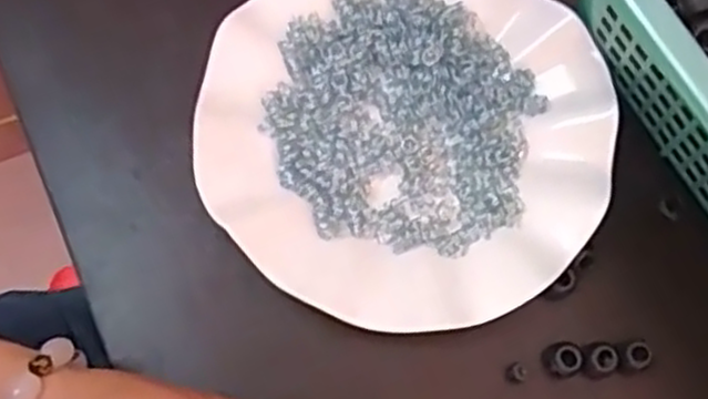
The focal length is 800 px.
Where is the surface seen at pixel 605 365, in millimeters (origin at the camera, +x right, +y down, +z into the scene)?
(113, 74, 346)

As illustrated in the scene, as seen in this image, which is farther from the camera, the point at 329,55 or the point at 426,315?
the point at 329,55

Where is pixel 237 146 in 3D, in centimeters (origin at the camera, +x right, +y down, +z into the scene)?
(-5.0, -2.3, 35.8)

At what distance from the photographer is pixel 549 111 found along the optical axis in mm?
378

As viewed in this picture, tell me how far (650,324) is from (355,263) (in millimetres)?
141

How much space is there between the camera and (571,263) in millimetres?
350

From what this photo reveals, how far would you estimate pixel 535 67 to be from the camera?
0.386 meters

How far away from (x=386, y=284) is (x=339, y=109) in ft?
0.279

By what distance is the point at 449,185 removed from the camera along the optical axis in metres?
0.369

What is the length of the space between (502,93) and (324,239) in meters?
0.111

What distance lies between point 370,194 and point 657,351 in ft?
0.497

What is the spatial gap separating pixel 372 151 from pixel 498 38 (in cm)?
8.4

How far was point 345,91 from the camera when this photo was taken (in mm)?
375

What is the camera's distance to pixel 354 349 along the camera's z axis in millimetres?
370

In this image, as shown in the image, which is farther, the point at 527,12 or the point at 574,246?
the point at 527,12

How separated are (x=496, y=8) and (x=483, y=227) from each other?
4.30 inches

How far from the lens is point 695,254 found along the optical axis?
36.6 cm

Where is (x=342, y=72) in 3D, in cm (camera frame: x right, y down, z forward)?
(-0.4, -5.9, 37.5)

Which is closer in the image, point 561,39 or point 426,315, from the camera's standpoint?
point 426,315

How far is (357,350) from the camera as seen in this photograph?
36.9 centimetres

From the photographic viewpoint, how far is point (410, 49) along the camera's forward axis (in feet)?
1.229
